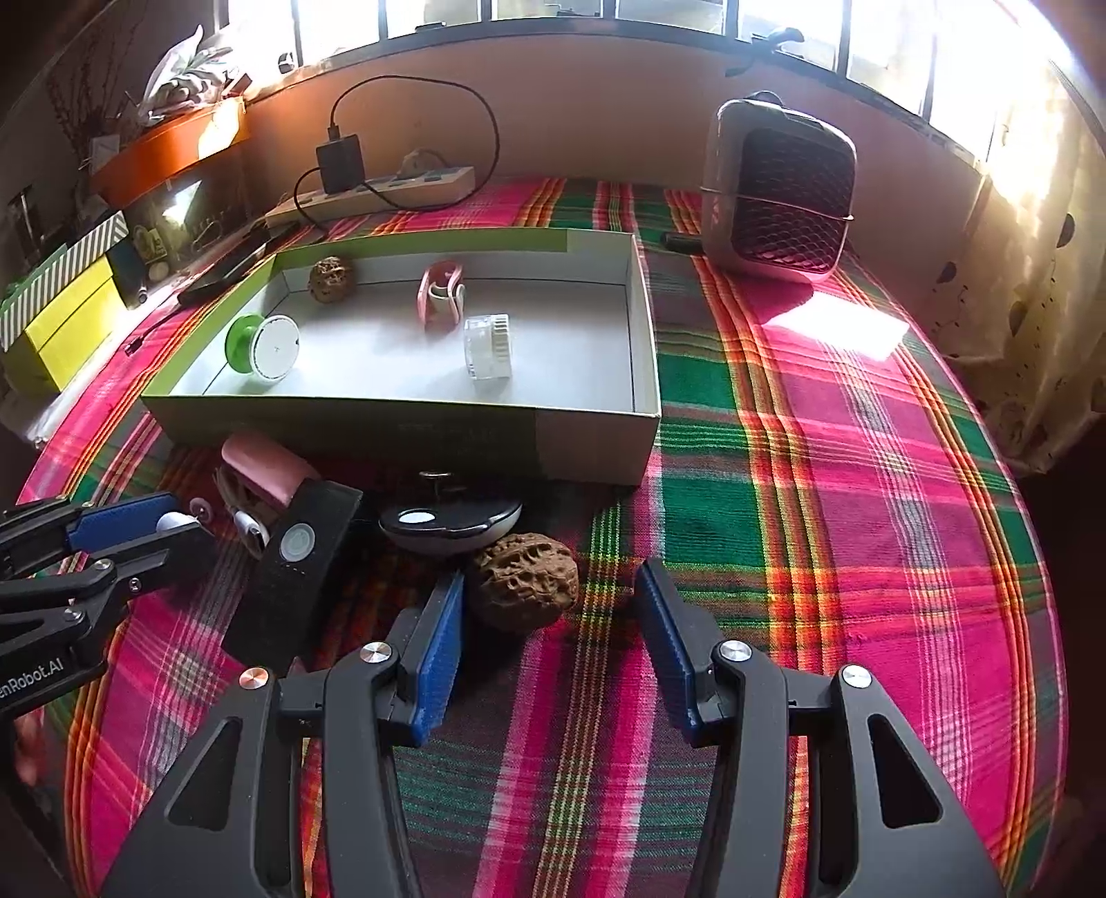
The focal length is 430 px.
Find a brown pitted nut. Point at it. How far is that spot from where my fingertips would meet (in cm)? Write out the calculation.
Where the fingertips would meet: at (553, 580), depth ≈ 12.9 cm
Brown pitted nut: at (524, 578), depth ≈ 10.6 cm
Ahead = object depth - fingertip depth = 10.6 - 12.9 = -2.3 cm
Right of the fingertips ≈ -0.8 cm
Down from the fingertips ≈ -0.7 cm
Total distance = √(ahead² + right² + down²) = √((-2.3)² + (-0.8)² + (-0.7)²) = 2.5 cm
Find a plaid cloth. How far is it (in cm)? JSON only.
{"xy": [827, 497], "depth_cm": 14.6}
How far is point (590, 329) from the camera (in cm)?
20.7
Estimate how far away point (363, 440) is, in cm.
14.3
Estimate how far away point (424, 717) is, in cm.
6.7
